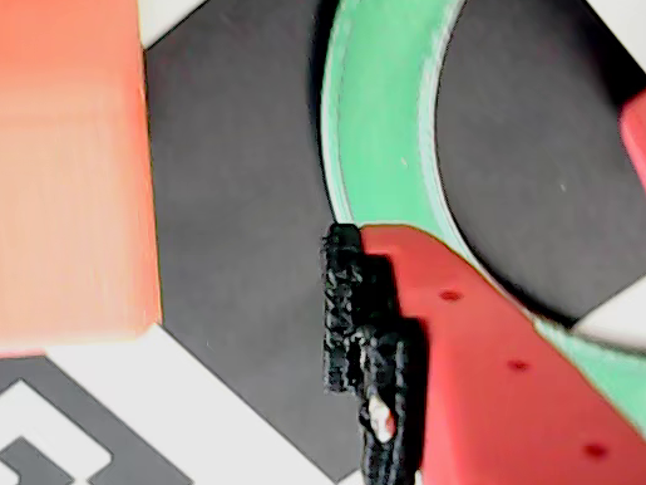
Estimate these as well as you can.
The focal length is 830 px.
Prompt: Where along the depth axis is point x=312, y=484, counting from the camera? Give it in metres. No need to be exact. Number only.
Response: 0.10

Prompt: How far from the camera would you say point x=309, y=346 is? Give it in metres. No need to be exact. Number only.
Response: 0.09

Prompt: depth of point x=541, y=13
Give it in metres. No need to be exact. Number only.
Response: 0.07

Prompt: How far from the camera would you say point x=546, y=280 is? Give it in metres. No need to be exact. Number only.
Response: 0.09

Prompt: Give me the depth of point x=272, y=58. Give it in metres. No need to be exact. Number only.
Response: 0.07

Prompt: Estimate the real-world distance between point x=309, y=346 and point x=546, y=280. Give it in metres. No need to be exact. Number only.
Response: 0.03

